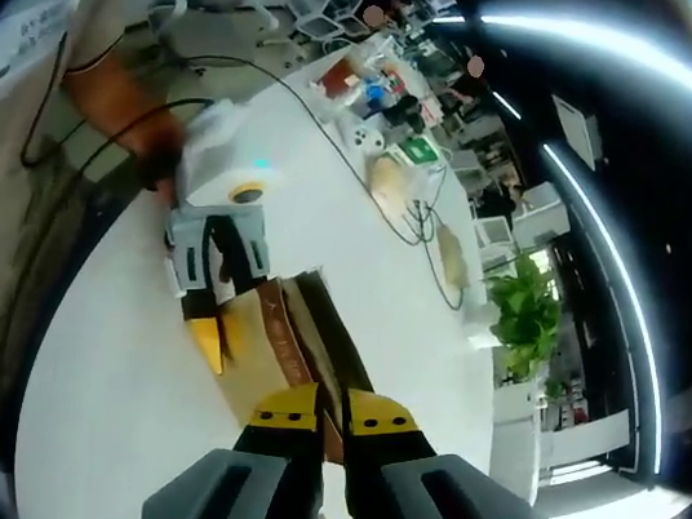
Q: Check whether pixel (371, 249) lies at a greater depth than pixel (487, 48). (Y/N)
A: N
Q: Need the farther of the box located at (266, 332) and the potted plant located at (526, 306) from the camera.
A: potted plant
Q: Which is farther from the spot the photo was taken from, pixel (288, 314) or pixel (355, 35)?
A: pixel (355, 35)
